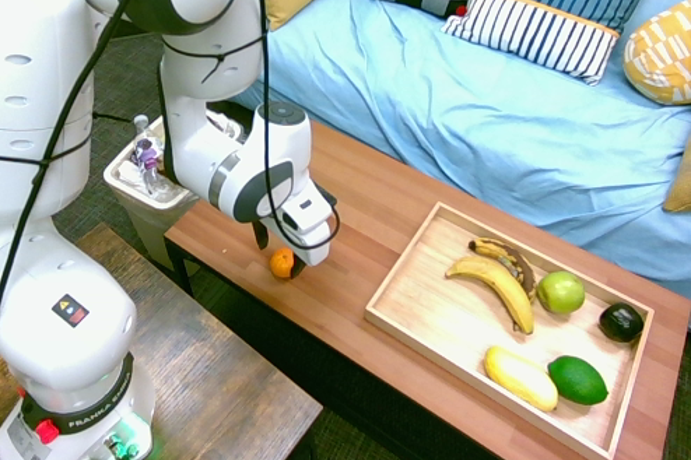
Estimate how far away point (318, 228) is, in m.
0.874
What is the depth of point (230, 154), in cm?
77.6
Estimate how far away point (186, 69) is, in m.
0.589
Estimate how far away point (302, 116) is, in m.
0.795
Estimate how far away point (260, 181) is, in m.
0.748
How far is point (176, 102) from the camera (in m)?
0.692
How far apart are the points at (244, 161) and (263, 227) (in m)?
0.279
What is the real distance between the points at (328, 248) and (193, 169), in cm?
26.5
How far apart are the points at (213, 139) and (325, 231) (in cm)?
23.3
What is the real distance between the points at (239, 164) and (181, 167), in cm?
9.1
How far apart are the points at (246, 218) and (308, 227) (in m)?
0.125
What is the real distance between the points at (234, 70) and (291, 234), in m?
0.406
